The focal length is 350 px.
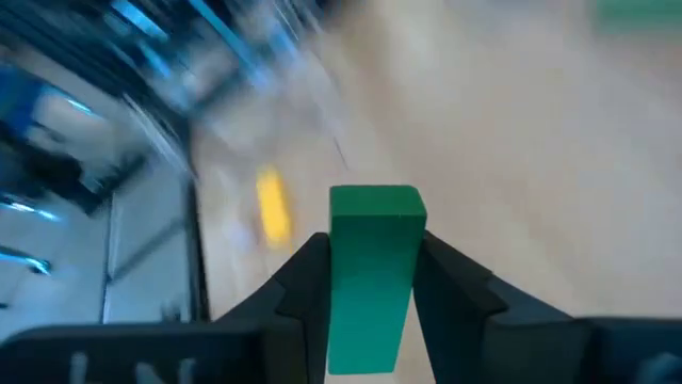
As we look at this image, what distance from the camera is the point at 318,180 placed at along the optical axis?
1.383 ft

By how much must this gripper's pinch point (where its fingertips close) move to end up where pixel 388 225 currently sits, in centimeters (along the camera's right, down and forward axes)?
(0.2, -0.9, -2.0)

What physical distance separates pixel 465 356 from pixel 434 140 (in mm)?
313

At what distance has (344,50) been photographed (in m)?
0.530

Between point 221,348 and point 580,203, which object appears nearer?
point 221,348

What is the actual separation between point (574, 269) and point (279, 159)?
36.3cm

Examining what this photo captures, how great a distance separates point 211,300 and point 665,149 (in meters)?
0.456

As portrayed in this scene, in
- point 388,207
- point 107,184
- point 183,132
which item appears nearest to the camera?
point 388,207

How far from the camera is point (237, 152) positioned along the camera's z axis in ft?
1.801

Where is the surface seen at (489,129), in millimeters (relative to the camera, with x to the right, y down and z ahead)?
(146, -57, 329)

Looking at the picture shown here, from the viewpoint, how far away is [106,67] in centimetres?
50.5

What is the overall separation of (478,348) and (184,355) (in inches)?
1.96

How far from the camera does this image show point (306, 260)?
0.083 m

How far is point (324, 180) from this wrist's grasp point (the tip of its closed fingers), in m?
0.309

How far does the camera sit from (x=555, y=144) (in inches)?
11.31

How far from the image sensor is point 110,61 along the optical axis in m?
0.507

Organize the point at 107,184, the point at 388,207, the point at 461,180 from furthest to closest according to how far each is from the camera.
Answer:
the point at 107,184
the point at 461,180
the point at 388,207

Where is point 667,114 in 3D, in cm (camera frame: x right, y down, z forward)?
(24.6, -5.5, 25.3)

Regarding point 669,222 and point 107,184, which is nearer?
point 669,222

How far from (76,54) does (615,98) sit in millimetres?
645

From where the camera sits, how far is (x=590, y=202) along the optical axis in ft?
0.827

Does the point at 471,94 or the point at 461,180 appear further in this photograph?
the point at 471,94

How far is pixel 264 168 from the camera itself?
1.607 feet

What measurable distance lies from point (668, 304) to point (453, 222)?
0.144 meters

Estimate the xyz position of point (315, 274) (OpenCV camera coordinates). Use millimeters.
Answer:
(-5, 19, 76)

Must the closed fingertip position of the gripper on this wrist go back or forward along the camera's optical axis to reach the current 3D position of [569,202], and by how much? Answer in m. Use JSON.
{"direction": "forward", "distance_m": 0.151}

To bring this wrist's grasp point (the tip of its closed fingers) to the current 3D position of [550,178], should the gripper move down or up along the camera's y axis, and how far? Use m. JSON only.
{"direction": "up", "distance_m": 0.026}
